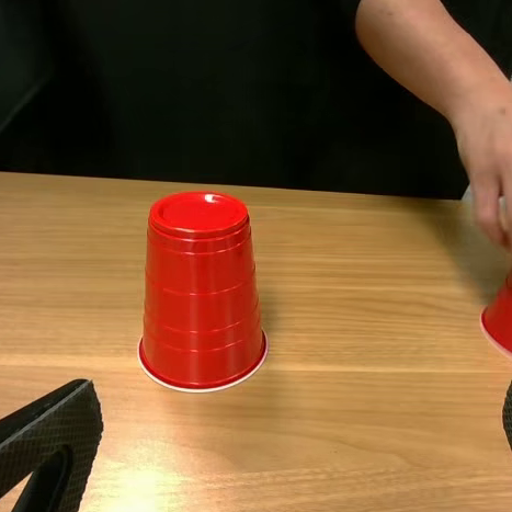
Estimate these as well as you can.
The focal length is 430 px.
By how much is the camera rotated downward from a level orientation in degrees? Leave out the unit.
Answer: 31
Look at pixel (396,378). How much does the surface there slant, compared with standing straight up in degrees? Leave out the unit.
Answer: 90
